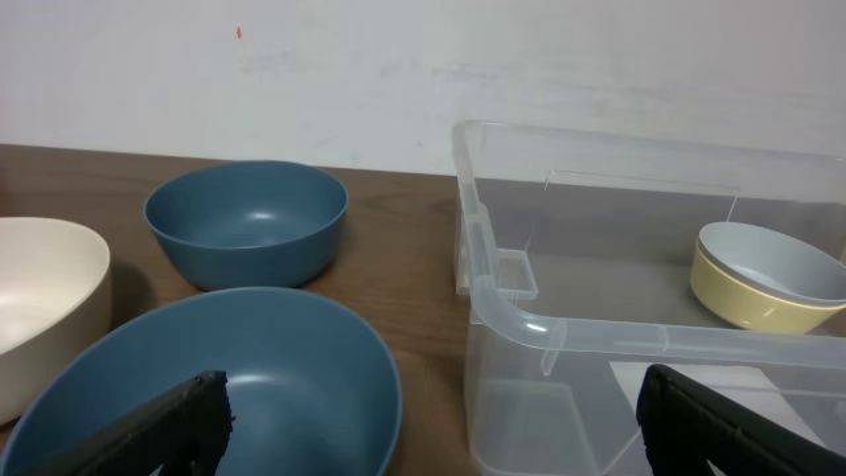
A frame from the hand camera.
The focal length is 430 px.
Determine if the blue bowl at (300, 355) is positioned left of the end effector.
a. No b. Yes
b. Yes
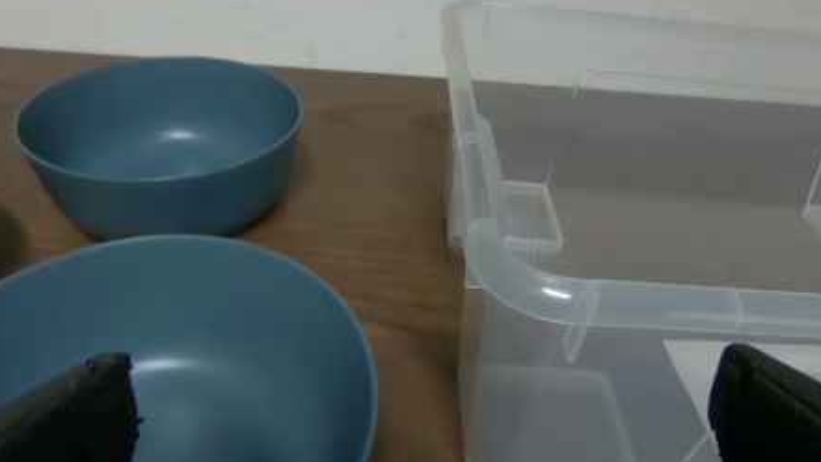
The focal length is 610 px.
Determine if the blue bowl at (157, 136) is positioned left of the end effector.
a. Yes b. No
a. Yes
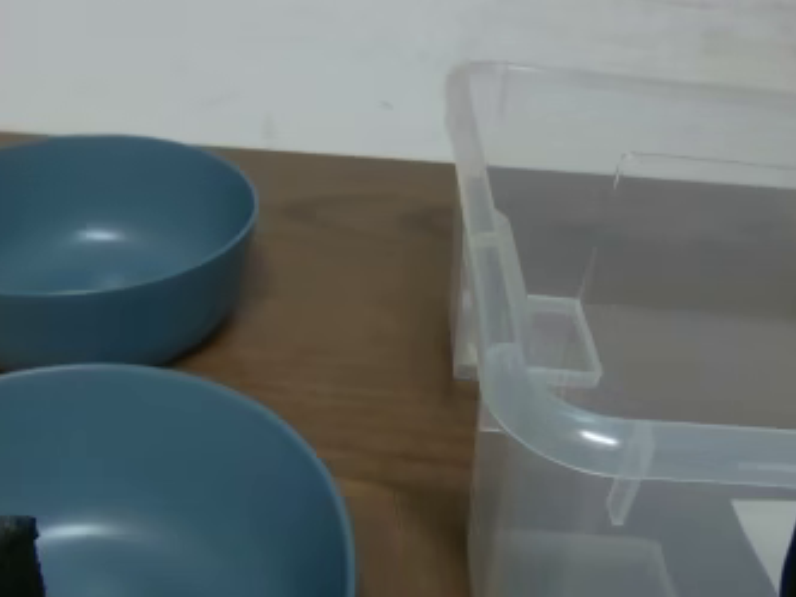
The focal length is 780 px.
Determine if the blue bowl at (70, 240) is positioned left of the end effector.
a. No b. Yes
b. Yes
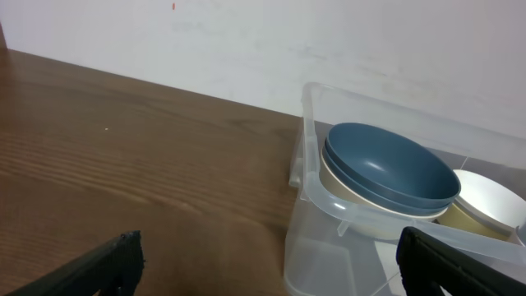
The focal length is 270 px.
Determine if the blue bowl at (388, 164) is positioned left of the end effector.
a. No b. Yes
a. No
